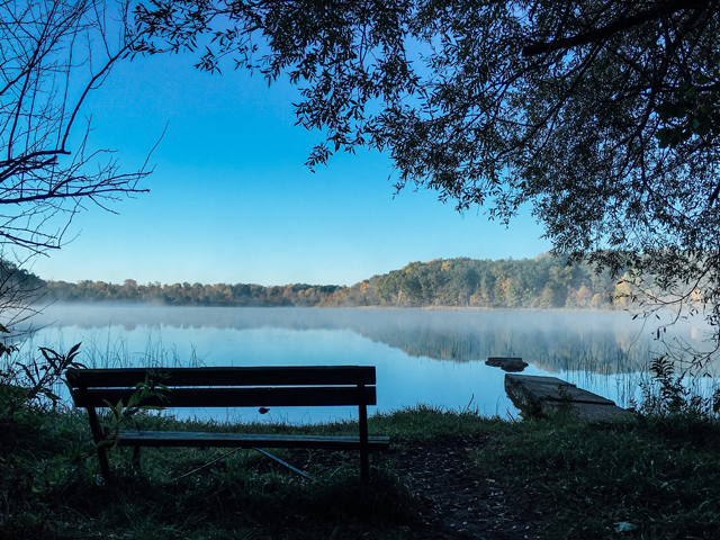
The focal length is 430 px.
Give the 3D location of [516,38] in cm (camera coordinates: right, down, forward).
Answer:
(159, -234, 437)

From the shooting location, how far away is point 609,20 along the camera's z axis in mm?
4793

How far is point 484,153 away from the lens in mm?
5023

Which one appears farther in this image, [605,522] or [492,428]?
[492,428]

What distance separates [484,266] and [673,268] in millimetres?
32194

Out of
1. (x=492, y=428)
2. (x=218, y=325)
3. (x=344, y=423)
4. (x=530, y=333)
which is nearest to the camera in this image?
(x=492, y=428)

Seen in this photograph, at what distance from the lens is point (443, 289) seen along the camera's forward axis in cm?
3778

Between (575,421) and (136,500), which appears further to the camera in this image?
(575,421)

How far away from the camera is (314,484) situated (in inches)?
109

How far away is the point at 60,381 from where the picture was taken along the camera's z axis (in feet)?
5.75

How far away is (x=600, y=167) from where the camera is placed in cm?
568

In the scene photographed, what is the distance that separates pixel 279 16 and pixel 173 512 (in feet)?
12.4

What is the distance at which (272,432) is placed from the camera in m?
5.16

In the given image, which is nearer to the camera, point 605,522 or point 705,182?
point 605,522

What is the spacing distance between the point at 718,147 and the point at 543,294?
31.1 m

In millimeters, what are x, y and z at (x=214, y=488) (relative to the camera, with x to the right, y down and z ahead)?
(-946, 1421, 2805)

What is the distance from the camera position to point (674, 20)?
392 centimetres

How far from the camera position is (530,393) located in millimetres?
6352

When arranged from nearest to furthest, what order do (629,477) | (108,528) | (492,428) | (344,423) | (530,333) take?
(108,528), (629,477), (492,428), (344,423), (530,333)

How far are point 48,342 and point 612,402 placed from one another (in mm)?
12022

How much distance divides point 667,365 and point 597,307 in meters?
33.5

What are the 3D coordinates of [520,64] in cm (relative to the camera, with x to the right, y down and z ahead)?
(174, -223, 468)

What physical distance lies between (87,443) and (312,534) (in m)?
2.14
